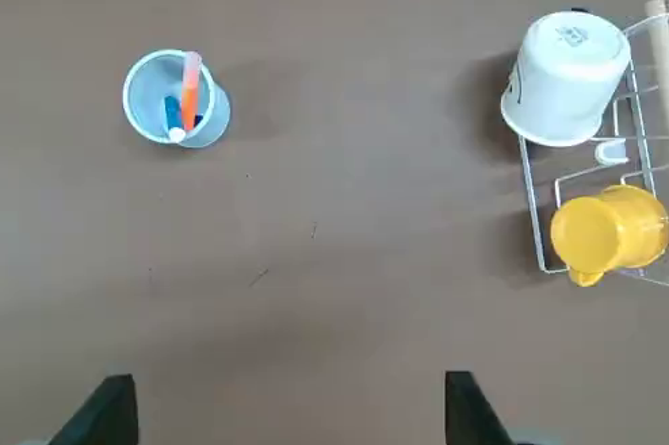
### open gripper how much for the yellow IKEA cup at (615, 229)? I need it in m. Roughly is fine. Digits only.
0.06

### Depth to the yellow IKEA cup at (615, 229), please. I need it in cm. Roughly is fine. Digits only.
42

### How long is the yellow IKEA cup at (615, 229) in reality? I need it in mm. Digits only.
95

